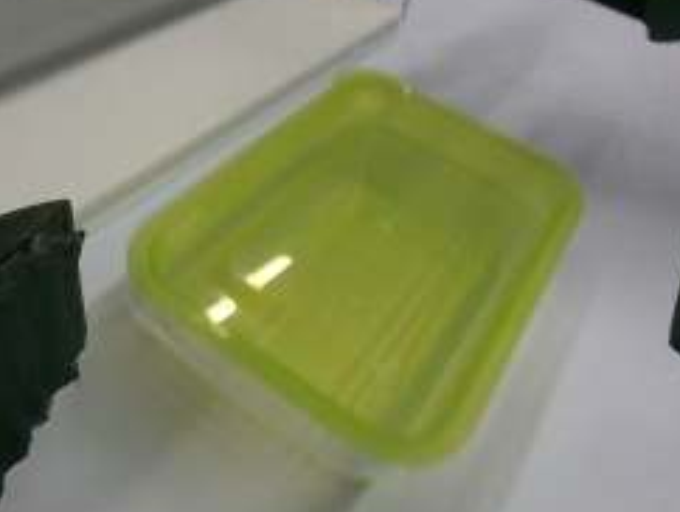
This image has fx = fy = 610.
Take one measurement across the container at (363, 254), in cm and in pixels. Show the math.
Physical span ≈ 11.1 cm
Edges: (204, 182), (516, 350)
Apparent span = √((516 − 204)² + (350 − 182)²) = 354 px
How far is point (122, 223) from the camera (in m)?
0.25
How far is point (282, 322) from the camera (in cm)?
22.7
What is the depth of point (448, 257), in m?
0.27
